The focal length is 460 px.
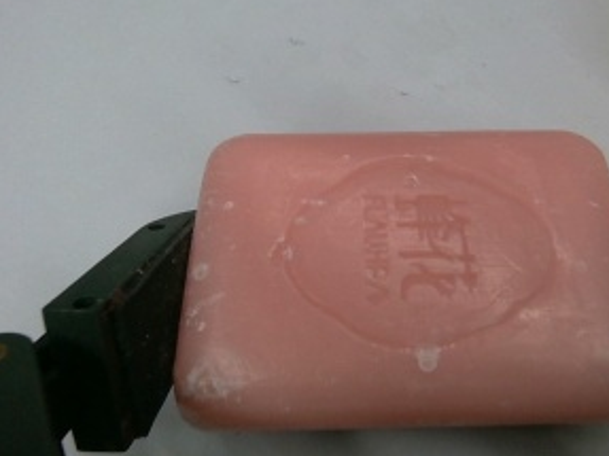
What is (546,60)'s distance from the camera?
0.124 m

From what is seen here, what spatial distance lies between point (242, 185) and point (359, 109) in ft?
0.188

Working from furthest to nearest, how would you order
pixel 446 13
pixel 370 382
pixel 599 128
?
pixel 446 13 > pixel 599 128 > pixel 370 382

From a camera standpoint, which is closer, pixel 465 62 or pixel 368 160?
pixel 368 160

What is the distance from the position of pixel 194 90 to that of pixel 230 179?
6.3 centimetres

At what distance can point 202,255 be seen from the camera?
0.245ft

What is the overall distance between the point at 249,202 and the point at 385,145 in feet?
0.081

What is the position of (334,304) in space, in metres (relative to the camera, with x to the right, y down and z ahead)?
(0.004, 0.011, 0.067)

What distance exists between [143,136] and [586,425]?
123mm

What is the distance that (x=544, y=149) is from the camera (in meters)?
0.075

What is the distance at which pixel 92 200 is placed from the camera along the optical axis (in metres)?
0.119

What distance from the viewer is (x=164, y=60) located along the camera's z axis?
0.138 metres

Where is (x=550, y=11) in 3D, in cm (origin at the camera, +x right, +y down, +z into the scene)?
(7.6, -6.7, 13.3)

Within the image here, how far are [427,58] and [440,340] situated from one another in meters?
0.094

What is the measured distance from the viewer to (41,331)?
0.106 metres

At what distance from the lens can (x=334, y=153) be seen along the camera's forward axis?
78 millimetres

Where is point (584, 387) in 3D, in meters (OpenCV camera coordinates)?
(0.038, 0.022, 0.059)

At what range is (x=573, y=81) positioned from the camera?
120 mm

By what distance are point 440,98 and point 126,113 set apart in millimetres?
85

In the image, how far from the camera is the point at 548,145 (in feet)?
0.249

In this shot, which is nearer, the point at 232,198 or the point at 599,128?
the point at 232,198

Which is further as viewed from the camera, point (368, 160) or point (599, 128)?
point (599, 128)

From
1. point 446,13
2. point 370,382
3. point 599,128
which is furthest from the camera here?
point 446,13
